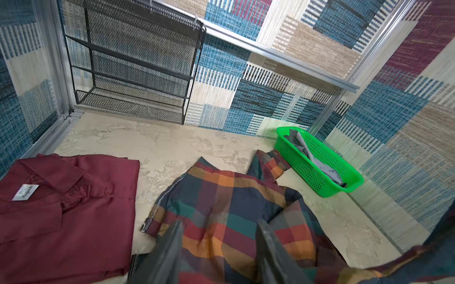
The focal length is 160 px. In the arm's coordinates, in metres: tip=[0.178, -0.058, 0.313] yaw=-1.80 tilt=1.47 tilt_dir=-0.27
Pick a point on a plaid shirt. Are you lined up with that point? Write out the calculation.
Plaid shirt: pixel (221, 196)
Where the gripper would land if it went straight down: below the image
Offset right in the image ≈ 0.107 m
Offset up in the image ≈ 0.247 m
Image right, in the arm's axes = (cos(yaw), sin(yaw)) = (cos(-1.80), sin(-1.80)) = (-0.227, -0.974)
Image up, in the arm's axes = (-sin(yaw), cos(yaw)) = (0.974, -0.227)
Move = offset right × image right + offset up × image up = 0.107 × (-0.227, -0.974) + 0.247 × (0.974, -0.227) = (0.216, -0.160) m
New position = tip + move = (0.178, -0.058) + (0.216, -0.160) = (0.394, -0.218) m
Length of the move = √(0.216² + (-0.160)²) = 0.269 m
Lined up (within 0.02 m)? 0.269 ≥ 0.02, so no
